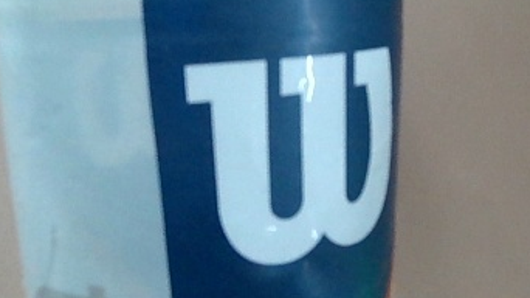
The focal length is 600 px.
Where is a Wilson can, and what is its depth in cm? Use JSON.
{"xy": [199, 59], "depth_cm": 8.2}
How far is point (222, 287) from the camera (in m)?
0.09
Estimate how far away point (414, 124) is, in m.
0.37
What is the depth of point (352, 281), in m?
0.10
